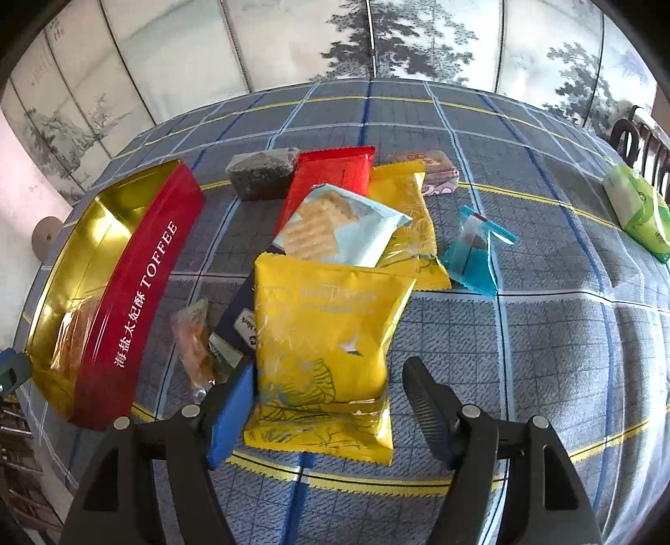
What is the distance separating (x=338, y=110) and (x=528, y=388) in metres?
0.364

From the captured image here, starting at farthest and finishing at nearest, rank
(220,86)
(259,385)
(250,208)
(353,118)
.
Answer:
(220,86) > (353,118) > (250,208) > (259,385)

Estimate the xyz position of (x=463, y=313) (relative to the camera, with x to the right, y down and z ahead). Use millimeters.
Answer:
(78, 14, 135)

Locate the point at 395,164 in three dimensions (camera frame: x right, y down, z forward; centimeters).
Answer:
(4.7, -9.0, 16.6)

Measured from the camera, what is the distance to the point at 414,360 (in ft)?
0.336

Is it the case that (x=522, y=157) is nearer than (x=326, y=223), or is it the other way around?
(x=326, y=223)

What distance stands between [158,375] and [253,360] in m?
0.095

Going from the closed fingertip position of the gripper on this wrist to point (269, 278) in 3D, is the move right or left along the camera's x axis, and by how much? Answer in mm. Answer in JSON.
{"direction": "left", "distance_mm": 28}

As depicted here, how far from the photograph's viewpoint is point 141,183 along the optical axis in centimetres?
20.9

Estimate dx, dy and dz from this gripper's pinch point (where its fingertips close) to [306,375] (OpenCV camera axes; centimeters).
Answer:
(-1.0, -0.2, -3.0)

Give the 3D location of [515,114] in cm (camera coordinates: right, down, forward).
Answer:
(31.5, -29.8, 27.2)

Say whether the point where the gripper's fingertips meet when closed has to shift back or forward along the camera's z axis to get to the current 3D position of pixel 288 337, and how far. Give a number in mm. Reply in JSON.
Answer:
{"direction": "back", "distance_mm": 25}

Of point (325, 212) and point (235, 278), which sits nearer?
point (325, 212)

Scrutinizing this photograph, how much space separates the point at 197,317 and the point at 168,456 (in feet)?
0.366

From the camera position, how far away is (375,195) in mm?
159

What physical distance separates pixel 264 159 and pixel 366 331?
0.523 ft

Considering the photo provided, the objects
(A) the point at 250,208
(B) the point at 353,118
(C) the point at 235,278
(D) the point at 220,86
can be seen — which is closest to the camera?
(C) the point at 235,278

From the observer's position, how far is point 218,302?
0.529ft

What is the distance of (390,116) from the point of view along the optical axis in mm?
263

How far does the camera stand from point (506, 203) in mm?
173

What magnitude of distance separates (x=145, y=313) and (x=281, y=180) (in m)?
0.146

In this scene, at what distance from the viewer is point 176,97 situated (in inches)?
28.49

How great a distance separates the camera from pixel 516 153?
8.25 inches

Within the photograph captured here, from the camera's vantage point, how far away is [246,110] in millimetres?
350

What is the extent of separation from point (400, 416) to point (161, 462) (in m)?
0.150

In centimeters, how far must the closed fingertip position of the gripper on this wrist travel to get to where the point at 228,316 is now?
6.0

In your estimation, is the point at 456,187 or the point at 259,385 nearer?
the point at 259,385
